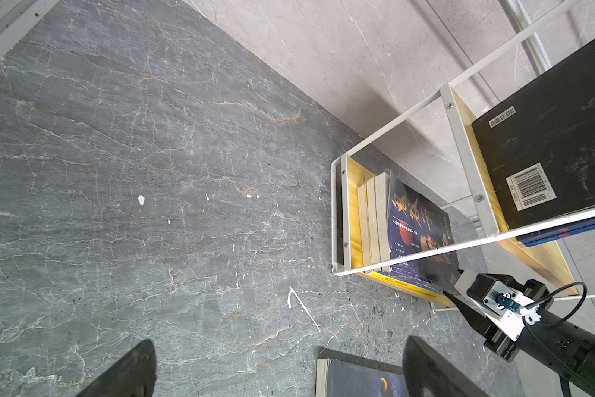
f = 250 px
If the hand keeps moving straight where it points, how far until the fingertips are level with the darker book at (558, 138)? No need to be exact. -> Approx. 17 cm.
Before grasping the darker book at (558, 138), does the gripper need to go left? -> No.
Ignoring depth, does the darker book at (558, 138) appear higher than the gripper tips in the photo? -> Yes.
